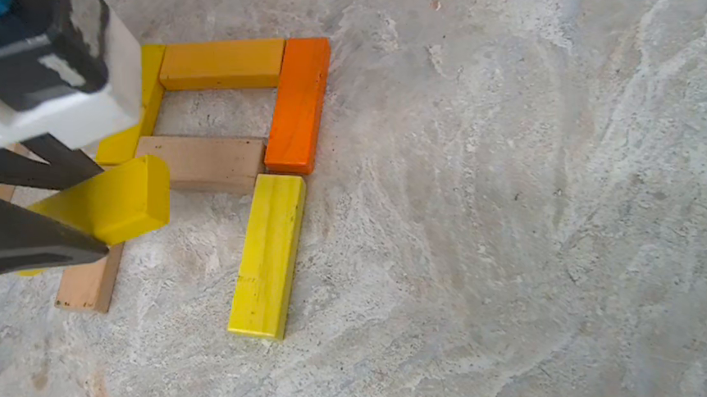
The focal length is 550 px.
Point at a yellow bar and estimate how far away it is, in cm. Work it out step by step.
Position in the image: (220, 62)
Edge pixels: (160, 67), (282, 63)
Apparent size = sqrt((282 - 160)**2 + (67 - 63)**2) = 122 px
Actual size ~ 9.0 cm
Depth = focal length * actual size / apparent size = 550 * 9.0 / 122 = 40.6 cm
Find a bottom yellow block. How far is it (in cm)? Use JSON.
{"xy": [258, 315], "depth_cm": 30.5}
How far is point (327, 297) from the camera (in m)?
0.316
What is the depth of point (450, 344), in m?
0.291
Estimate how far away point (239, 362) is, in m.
0.311
